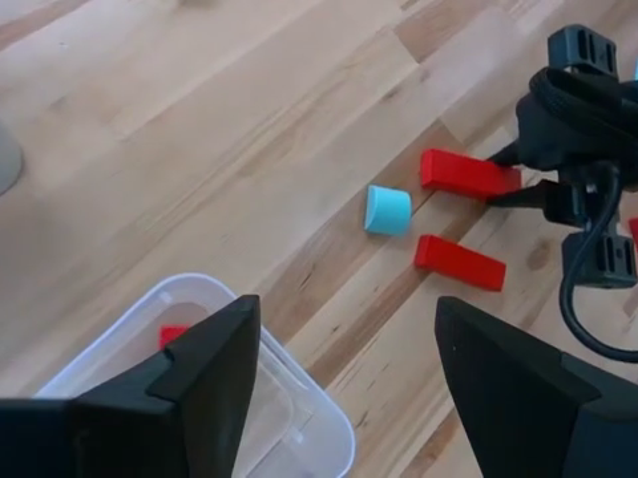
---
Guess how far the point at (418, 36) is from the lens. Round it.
37 cm
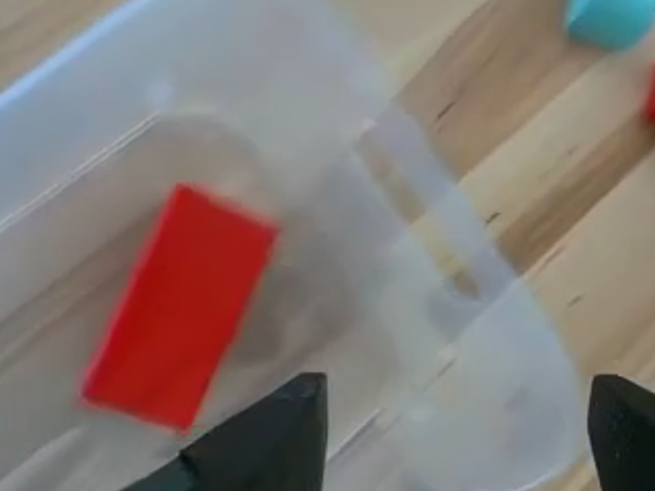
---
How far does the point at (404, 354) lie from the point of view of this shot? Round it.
23 cm
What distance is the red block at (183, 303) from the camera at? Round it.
18 cm
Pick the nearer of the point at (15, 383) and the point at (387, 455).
the point at (15, 383)
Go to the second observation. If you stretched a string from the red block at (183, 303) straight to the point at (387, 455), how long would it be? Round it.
9 cm
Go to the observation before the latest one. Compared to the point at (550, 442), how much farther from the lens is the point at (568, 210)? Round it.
21 cm
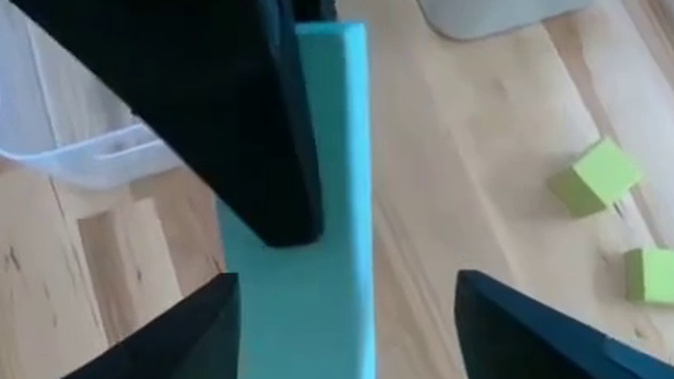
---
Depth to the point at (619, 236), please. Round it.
33 cm
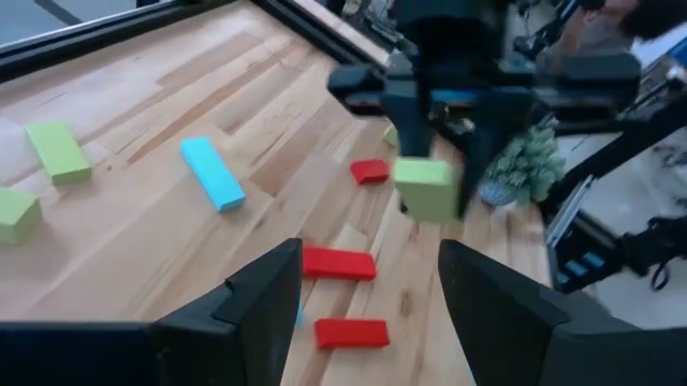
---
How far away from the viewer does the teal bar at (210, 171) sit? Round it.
37 cm
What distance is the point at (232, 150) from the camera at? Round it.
42 cm
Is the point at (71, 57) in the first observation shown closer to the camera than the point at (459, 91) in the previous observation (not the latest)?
yes
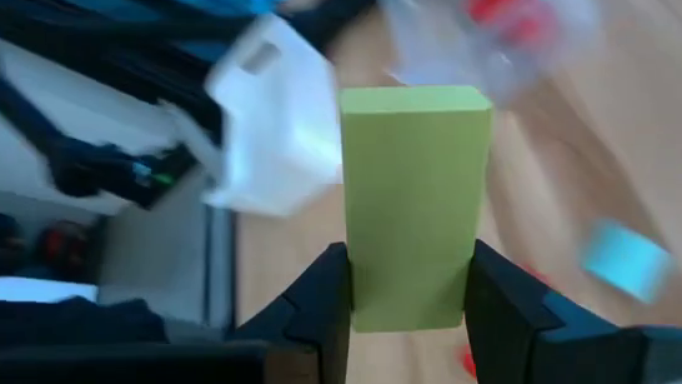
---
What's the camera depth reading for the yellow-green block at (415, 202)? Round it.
9 cm
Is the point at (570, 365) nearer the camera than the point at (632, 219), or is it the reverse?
the point at (570, 365)
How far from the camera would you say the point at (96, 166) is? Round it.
66 cm
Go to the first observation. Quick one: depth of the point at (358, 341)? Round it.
32 cm
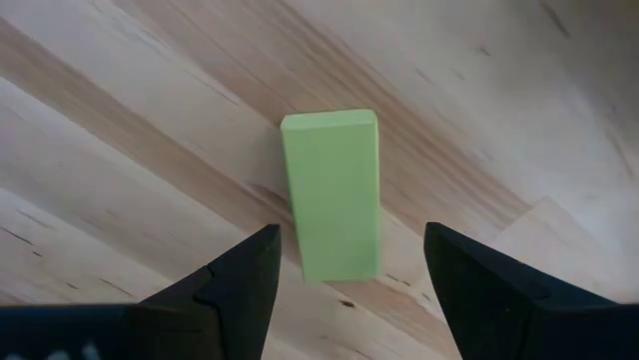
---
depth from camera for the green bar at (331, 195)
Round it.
11 cm
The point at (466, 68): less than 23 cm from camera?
yes
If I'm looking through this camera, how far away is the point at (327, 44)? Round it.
10 cm
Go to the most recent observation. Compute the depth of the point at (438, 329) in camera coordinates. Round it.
16 cm
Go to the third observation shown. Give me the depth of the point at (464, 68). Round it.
35 cm
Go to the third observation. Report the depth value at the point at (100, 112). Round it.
31 cm
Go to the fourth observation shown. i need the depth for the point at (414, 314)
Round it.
40 cm
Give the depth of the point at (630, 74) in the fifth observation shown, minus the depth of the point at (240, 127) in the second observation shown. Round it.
4 cm
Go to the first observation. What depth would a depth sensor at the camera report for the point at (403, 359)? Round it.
33 cm
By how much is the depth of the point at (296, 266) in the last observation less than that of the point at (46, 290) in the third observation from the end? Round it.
11 cm
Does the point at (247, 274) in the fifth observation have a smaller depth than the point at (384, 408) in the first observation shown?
no
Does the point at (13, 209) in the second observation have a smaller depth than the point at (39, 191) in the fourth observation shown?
yes
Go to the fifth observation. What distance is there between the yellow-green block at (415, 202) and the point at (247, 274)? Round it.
43 cm
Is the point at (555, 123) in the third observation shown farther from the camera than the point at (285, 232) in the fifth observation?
no
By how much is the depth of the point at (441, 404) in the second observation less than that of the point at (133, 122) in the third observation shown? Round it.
8 cm
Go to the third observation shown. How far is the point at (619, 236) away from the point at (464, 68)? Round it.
14 cm
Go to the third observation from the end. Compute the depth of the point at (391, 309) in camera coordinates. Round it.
39 cm
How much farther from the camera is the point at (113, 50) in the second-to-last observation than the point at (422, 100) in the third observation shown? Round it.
14 cm
